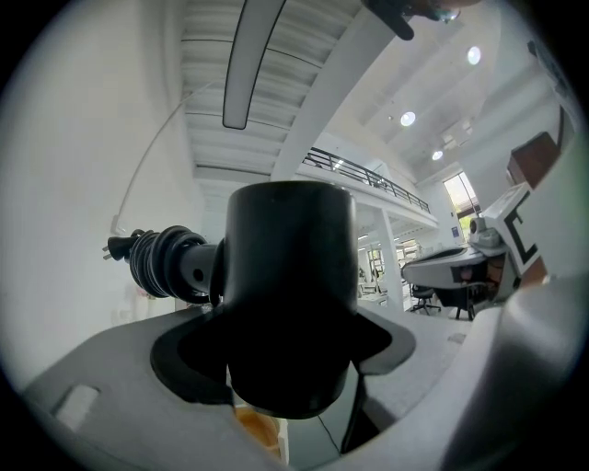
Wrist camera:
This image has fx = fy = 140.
Query: Is the separation between pixel (294, 177) and the camera under 5m?
Result: yes
Query: Estimate the camera's range to pixel (264, 157). (Unit: m)
Result: approx. 1.66m
Query: Pixel (347, 174): less than 7m from camera?
Result: yes
Query: How far away does pixel (318, 155) sit from the point where this was shot? (Unit: m)
Result: approx. 2.75m
